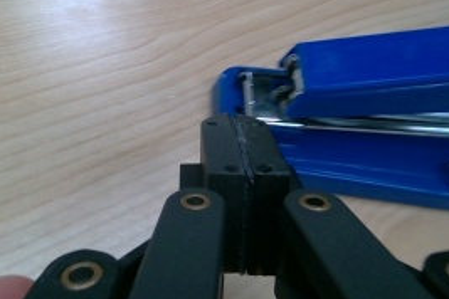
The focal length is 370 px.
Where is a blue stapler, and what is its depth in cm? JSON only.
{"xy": [404, 113], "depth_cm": 11.5}
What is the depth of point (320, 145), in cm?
12.9
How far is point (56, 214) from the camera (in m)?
0.113
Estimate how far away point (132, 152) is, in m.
0.129
